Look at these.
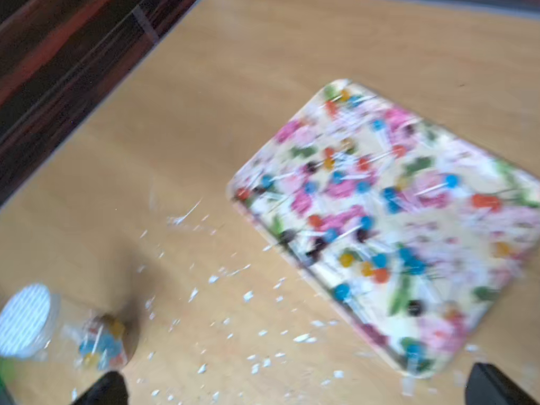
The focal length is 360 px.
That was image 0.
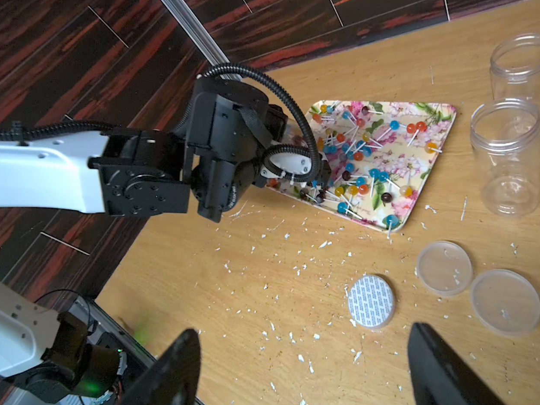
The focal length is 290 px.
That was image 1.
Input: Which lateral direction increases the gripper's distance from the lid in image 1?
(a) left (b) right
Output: a
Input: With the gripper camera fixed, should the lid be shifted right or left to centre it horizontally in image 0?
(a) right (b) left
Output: a
